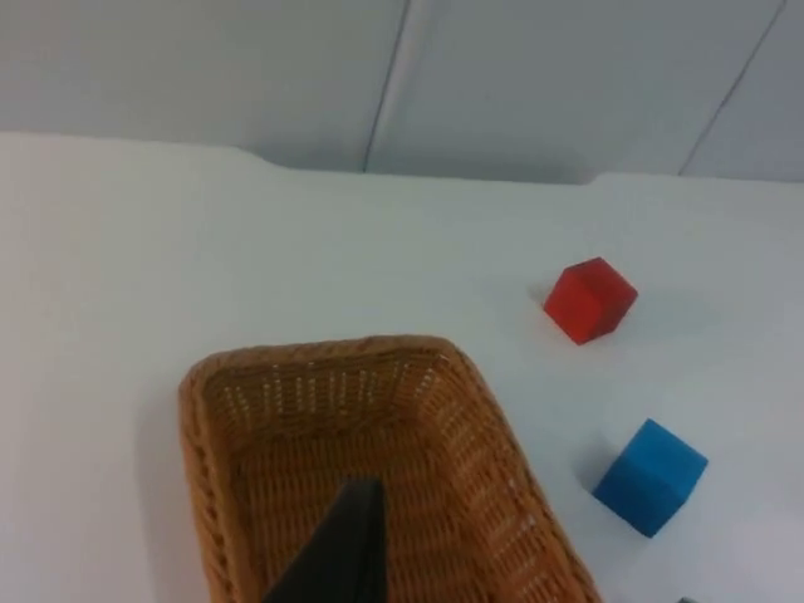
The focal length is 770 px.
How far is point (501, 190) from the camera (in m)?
0.808
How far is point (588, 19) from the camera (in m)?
0.735
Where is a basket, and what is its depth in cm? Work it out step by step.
Position in the image: (206, 413)
Endpoints: (185, 469), (529, 469)
Size in pixels = 529 - 185 = 344 px
Physical size ~ 20.1 cm
Depth = focal length * physical size / size in pixels = 770 * 20.1 / 344 = 45.0 cm
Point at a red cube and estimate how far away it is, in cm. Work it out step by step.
Position in the image: (592, 299)
Endpoints: (562, 330), (615, 270)
Size in pixels = sqrt((615 - 562)**2 + (330 - 270)**2) = 80 px
Physical size ~ 6.9 cm
Depth = focal length * physical size / size in pixels = 770 * 6.9 / 80 = 66.4 cm
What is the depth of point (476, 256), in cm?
71.5
